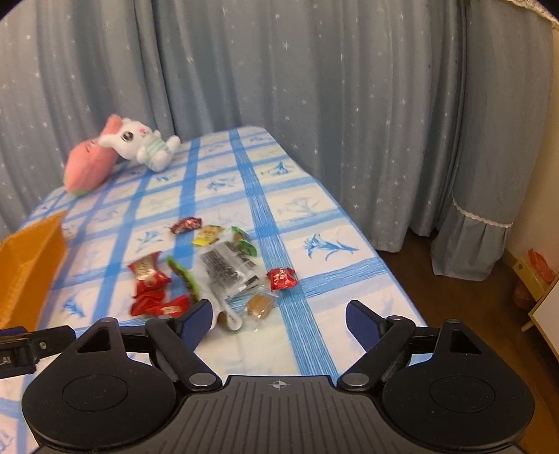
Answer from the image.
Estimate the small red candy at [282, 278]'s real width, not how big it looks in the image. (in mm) 26
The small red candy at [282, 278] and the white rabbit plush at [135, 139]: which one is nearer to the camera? small red candy
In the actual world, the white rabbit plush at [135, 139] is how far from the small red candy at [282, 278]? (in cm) 49.6
